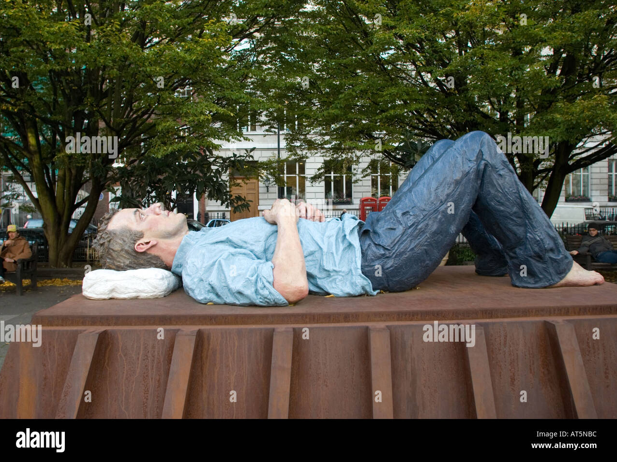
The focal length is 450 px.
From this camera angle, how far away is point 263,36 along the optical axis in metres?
11.1

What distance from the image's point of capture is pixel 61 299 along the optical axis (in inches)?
356

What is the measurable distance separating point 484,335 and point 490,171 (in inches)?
47.7

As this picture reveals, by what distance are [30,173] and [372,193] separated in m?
18.3

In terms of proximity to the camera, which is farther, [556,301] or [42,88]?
[42,88]

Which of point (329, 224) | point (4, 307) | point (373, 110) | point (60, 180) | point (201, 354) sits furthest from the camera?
point (60, 180)

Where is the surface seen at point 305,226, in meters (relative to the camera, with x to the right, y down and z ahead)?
(-0.03, -0.03, 3.51)

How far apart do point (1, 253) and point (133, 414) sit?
8872 mm

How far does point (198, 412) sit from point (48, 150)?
1183 centimetres

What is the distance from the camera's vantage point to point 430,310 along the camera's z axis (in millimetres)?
2914

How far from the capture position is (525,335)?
293 centimetres

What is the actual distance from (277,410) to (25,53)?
949 centimetres

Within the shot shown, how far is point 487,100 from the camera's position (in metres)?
10.3

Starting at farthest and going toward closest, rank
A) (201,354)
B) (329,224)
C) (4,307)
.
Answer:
(4,307) > (329,224) > (201,354)

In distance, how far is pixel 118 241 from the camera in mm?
3573

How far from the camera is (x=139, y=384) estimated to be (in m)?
2.87

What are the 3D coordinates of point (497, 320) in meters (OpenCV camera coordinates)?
(1.25, 0.59, 2.95)

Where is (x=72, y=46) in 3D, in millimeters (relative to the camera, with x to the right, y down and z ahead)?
(-4632, -3638, 8735)

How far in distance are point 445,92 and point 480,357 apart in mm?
9154

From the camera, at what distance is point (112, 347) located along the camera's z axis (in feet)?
9.50

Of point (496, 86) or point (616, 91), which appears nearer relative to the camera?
point (496, 86)

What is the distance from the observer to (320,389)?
9.40ft

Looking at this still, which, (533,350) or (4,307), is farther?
(4,307)
